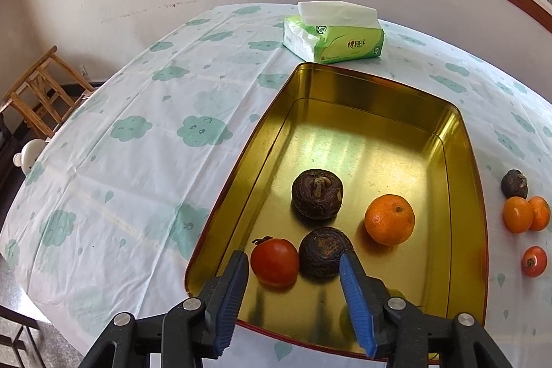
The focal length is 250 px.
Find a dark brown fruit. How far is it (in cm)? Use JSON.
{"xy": [316, 190], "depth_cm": 17.3}
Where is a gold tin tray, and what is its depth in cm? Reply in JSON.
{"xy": [387, 136], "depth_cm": 24.1}
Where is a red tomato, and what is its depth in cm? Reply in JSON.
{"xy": [274, 257], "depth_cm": 14.6}
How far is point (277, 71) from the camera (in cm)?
30.4
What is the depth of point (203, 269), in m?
0.135
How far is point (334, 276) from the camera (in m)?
0.165
